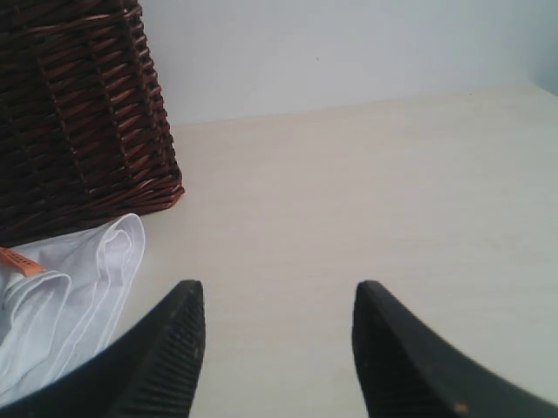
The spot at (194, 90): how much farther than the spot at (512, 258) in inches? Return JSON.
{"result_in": 10.9}

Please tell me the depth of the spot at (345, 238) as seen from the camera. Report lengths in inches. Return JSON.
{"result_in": 16.3}

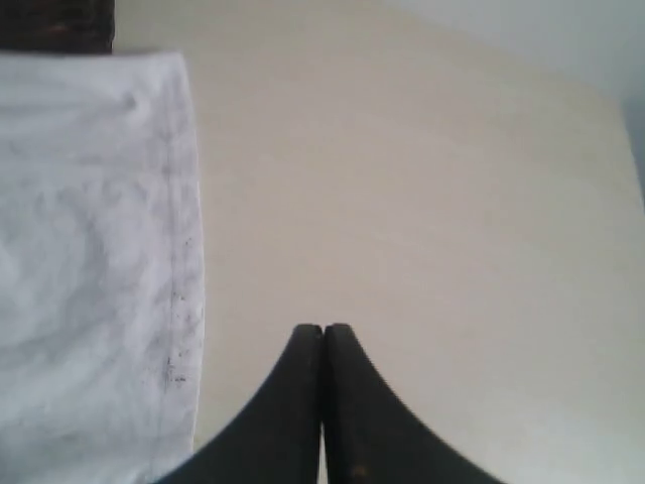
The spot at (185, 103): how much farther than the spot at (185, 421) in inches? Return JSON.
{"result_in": 3.6}

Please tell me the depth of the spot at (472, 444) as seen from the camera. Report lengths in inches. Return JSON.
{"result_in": 14.2}

